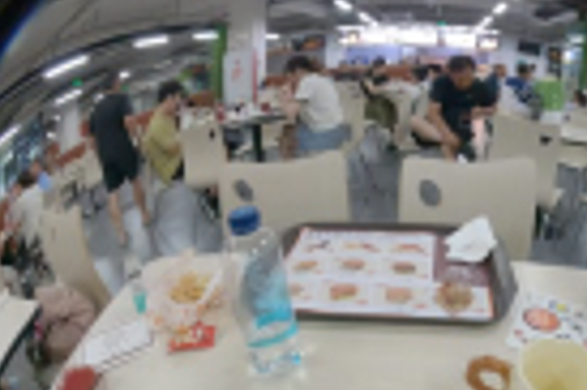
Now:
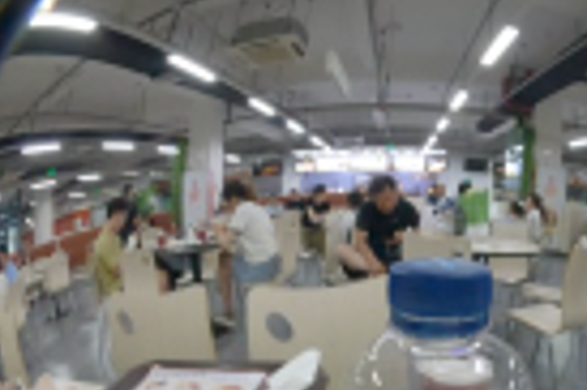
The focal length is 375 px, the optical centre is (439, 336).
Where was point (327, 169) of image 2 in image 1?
[373, 42]
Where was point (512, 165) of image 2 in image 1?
[568, 53]
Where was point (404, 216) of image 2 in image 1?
[478, 94]
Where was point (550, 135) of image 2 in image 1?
out of view
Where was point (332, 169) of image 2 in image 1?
[378, 42]
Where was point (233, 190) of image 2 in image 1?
[297, 63]
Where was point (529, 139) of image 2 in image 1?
out of view
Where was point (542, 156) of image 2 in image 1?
out of view
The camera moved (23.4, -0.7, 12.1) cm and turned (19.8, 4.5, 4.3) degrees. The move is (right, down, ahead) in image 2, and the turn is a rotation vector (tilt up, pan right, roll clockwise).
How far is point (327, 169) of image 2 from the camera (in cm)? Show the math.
Match in image 1: (373, 42)
Lens distortion: too large to triangulate
Estimated depth ≈ 693.5 cm
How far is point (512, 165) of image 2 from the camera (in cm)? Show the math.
Match in image 1: (568, 53)
Lens distortion: too large to triangulate
Estimated depth ≈ 694.6 cm
